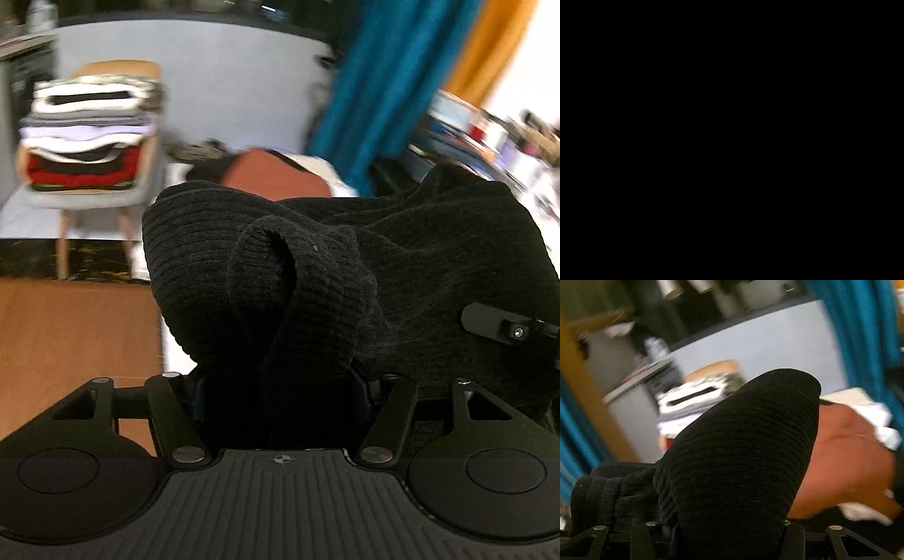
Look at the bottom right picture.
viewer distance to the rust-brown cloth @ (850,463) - 61.2 centimeters
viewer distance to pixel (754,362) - 252.2 centimeters
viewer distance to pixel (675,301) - 254.4 centimeters
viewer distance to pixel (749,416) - 9.1 centimeters
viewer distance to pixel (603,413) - 161.2 centimeters
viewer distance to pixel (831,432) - 70.3 centimeters
